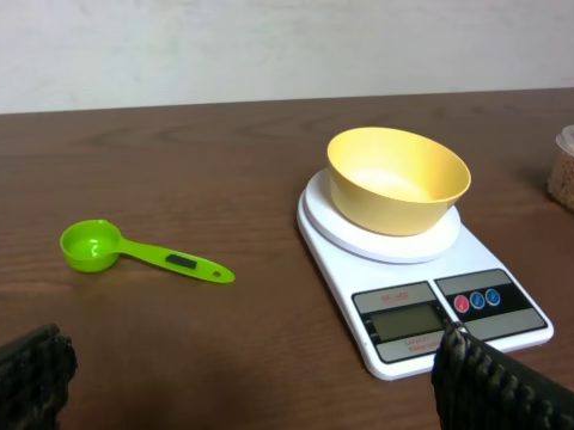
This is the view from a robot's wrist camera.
Operator: Q: lateral offset of the green spoon at (93, 244) from the end effector's fingertips. Use a full sentence.
Robot: The side offset from the fingertips to the green spoon at (93, 244) works out to 13.8 cm to the left.
Operator: Is the white scale at (410, 282) to the gripper's left or to its right? Use a full sentence.
Robot: Relative to the end effector, the white scale at (410, 282) falls on the right.
Operator: Is the yellow bowl at (400, 180) found on the right side of the jaws from the camera's view?
Robot: Yes
